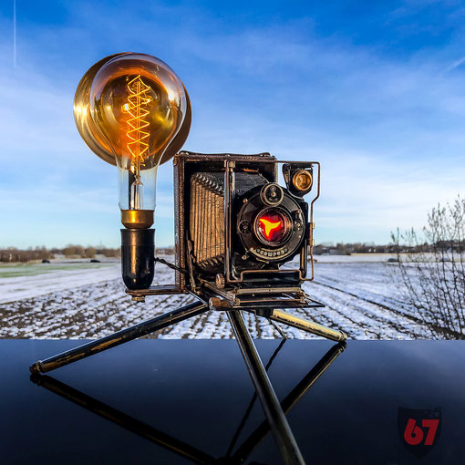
Which is at less depth: the tripod at (242, 344) or the spot at (41, 373)?
=> tripod at (242, 344)
The camera lens at (273, 226) or the bulb filament at (138, 135), which one's closer?
=> camera lens
Is the vintage folding camera at (243, 228) nearer to the point the photo was taken from than the large light bulb at (134, 140)? Return a boolean.
=> True
